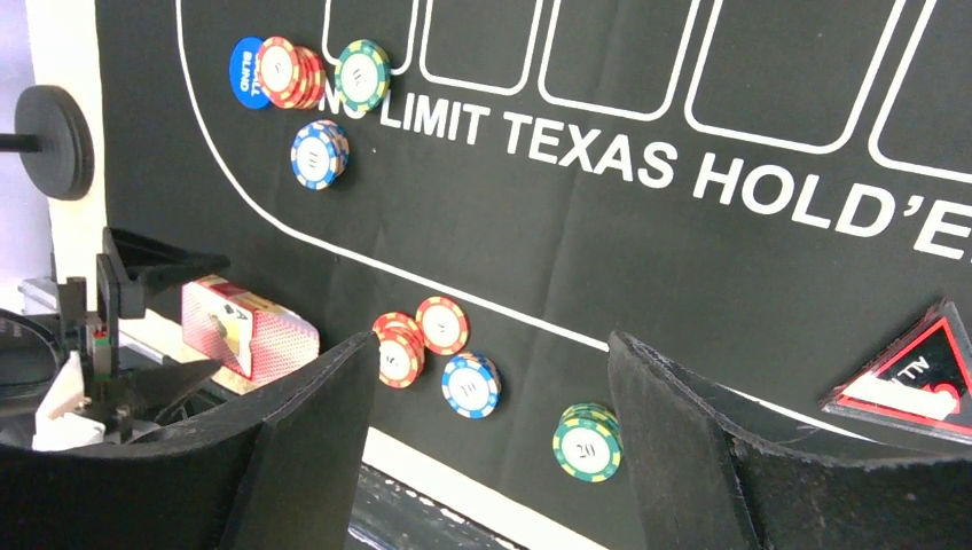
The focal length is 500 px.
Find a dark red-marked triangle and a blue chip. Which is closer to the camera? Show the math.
Dark red-marked triangle: at (916, 378), depth ≈ 21.8 cm
Blue chip: at (470, 385), depth ≈ 31.7 cm
Depths: 21.8 < 31.7
Answer: dark red-marked triangle
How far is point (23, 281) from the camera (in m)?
0.588
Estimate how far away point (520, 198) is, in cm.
29.0
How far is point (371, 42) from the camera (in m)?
0.306
